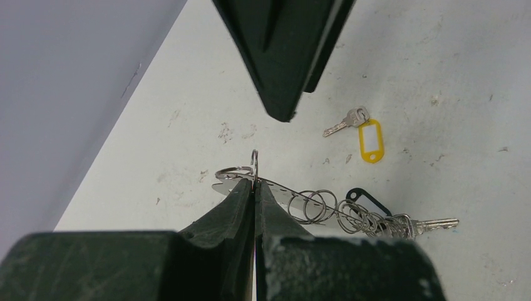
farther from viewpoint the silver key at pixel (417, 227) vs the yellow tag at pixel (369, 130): yellow tag
